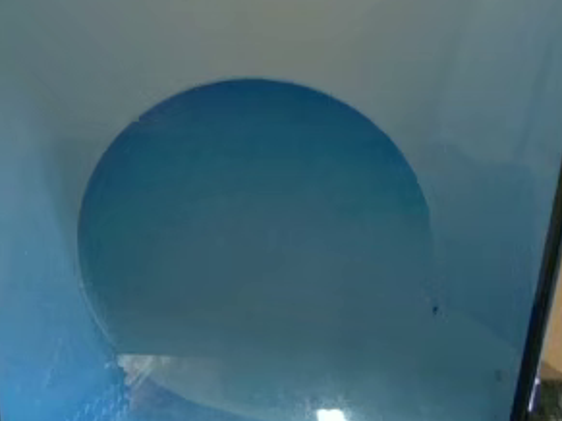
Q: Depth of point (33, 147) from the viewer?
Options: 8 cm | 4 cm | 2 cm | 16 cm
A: 8 cm
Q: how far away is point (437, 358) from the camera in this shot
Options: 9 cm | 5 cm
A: 9 cm
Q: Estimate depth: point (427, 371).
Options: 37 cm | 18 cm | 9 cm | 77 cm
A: 9 cm
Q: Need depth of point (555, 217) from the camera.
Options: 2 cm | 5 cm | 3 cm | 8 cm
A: 8 cm
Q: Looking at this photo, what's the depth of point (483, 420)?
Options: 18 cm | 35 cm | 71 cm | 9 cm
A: 9 cm
